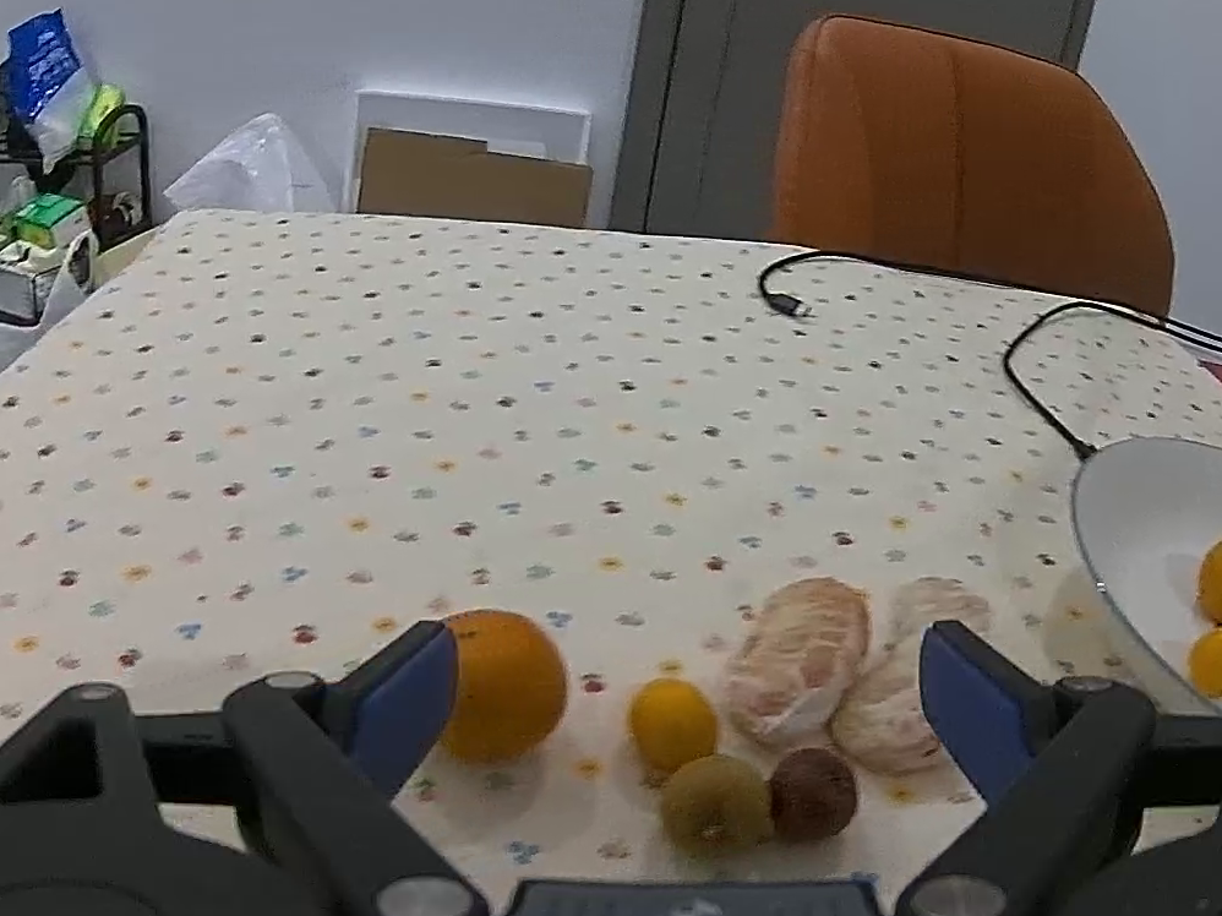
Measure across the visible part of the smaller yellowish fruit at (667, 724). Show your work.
Physical span: about 2.3 cm
Opposite edges: (634, 741), (709, 704)
Span in pixels = sqrt((709 - 634)^2 + (741 - 704)^2) = 84 px
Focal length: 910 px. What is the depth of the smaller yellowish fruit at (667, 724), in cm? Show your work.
Depth = focal length * physical span / span in pixels = 910 * 2.3 / 84 = 24.9 cm
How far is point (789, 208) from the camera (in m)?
0.634
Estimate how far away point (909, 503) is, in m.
0.370
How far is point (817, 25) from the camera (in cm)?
67.5
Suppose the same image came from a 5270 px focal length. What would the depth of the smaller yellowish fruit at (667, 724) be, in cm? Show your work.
Depth = focal length * physical span / span in pixels = 5270 * 2.3 / 84 = 144.3 cm
